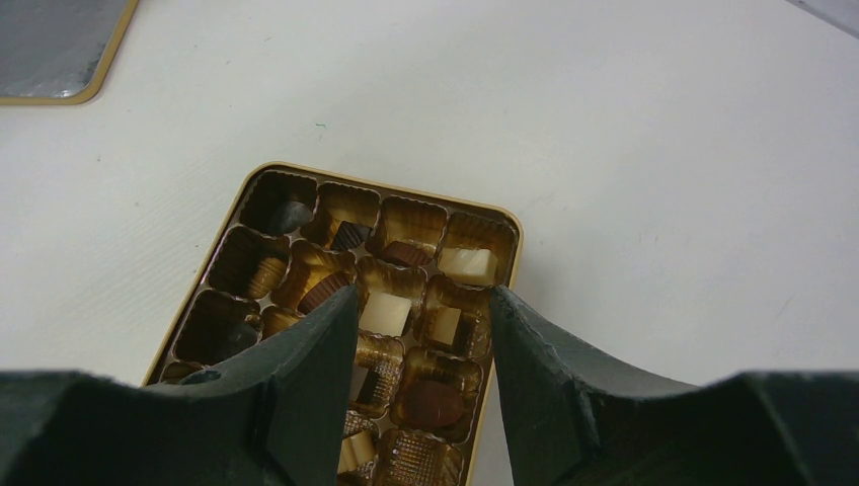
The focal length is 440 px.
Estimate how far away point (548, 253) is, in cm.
30.7
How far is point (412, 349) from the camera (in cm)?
25.1
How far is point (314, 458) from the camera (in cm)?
9.1
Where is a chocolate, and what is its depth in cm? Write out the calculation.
Pixel: (401, 253)
Edges: (384, 249), (428, 262)
Size in pixels = sqrt((428 - 384)**2 + (262 - 249)**2) = 46 px
Physical size ~ 3.1 cm
Distance from the camera = focal length * physical size / size in pixels = 440 * 3.1 / 46 = 29.7 cm
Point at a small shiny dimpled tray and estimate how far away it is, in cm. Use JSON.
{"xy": [323, 232], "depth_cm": 28.8}
